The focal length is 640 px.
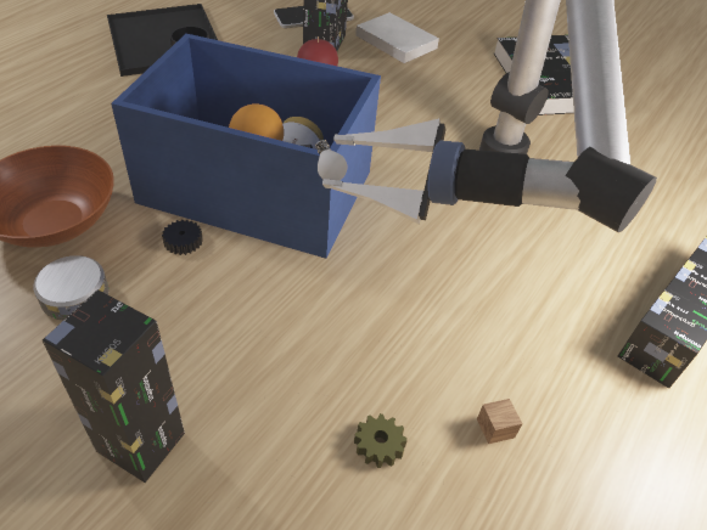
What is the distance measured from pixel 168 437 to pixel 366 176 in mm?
512

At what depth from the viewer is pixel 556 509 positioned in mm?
654

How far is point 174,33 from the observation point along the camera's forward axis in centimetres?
108.9

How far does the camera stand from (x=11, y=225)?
0.86m

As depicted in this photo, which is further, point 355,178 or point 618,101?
point 355,178

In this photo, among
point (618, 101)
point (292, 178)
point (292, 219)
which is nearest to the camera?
point (618, 101)

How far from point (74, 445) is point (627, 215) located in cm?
59.0

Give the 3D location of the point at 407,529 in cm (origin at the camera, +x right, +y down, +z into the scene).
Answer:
(5.2, 25.9, 62.7)

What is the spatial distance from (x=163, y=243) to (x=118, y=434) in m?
0.34

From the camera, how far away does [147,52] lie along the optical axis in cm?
120.1

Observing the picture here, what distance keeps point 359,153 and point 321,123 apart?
10.3 centimetres

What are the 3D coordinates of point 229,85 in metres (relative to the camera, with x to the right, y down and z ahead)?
(-0.189, -0.272, 0.954)

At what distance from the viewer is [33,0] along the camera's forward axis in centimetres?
132.5

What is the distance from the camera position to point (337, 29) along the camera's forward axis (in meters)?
1.21

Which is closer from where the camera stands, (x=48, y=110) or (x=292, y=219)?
(x=292, y=219)

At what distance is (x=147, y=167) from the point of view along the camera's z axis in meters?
0.85

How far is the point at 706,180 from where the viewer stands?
3.424 feet
